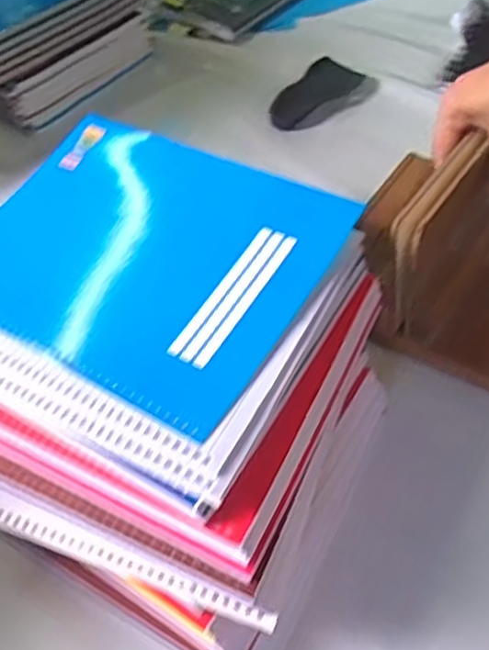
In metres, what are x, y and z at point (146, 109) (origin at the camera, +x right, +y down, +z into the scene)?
(-0.112, -0.248, 0.771)

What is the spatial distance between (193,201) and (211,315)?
0.295 feet

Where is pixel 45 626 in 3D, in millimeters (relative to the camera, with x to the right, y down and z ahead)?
(-125, 187, 442)

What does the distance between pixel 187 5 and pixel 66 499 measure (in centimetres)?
70.6

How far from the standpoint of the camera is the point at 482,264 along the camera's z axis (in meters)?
0.554

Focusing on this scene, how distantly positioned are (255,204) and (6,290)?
177 millimetres

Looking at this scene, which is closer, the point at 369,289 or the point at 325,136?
the point at 369,289

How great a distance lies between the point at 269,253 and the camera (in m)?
0.452

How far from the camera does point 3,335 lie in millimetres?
430

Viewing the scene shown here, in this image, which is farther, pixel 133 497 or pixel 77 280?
pixel 77 280

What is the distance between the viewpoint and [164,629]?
41.4cm

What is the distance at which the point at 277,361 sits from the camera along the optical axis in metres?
0.416

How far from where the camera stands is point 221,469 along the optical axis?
0.371 m

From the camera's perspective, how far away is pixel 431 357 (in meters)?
0.530

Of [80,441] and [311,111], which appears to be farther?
[311,111]

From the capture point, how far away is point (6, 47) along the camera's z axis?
27.96 inches

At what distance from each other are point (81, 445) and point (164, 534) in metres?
0.066

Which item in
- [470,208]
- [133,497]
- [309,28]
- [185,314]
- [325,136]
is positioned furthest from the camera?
[309,28]

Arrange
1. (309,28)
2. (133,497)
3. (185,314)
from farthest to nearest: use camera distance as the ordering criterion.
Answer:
(309,28) → (185,314) → (133,497)

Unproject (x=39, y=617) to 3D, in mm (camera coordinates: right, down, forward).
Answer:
(-130, 182, 445)

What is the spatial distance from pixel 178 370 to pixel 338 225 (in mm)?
148

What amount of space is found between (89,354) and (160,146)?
18.5 cm

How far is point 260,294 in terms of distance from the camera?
0.437 meters
